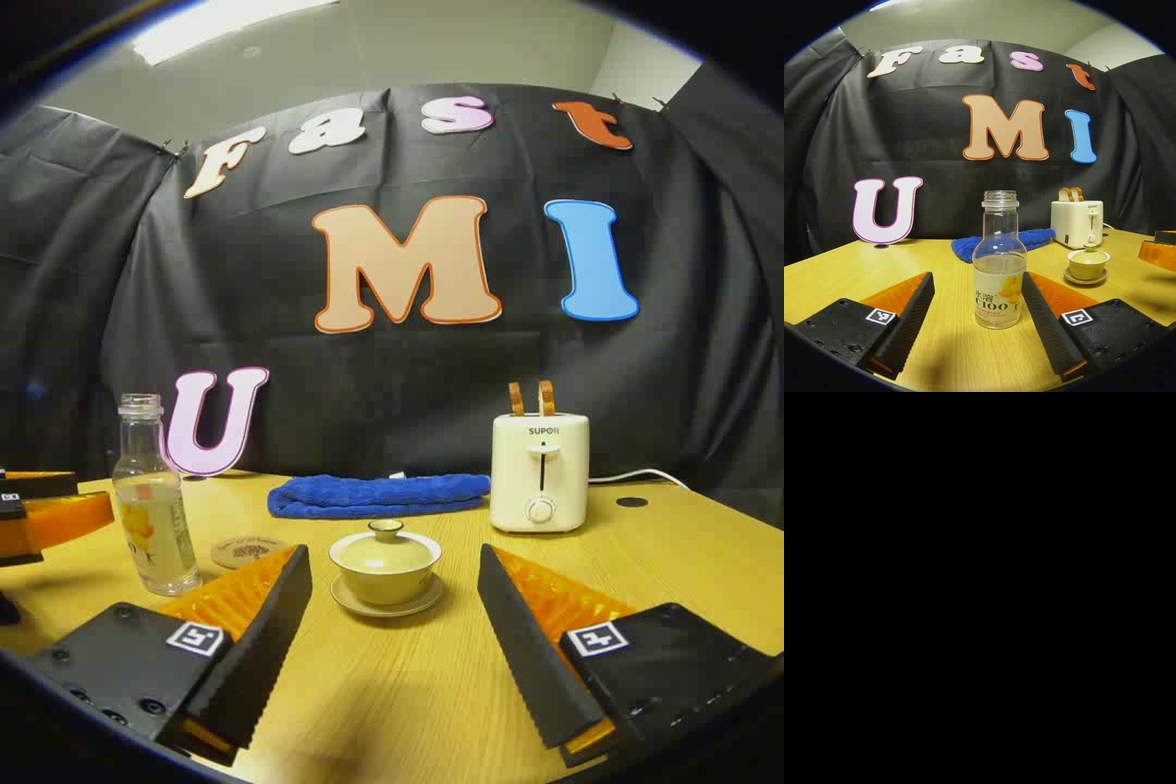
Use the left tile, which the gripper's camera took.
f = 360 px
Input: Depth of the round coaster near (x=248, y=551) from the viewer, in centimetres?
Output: roughly 34.1cm
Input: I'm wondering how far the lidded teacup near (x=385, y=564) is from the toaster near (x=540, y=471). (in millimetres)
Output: roughly 247mm
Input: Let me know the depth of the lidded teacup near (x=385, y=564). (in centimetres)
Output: roughly 23.0cm
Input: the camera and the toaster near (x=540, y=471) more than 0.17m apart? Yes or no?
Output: yes
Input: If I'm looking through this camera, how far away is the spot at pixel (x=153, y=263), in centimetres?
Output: roughly 91.4cm
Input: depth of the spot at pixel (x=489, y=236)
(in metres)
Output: roughly 0.665m
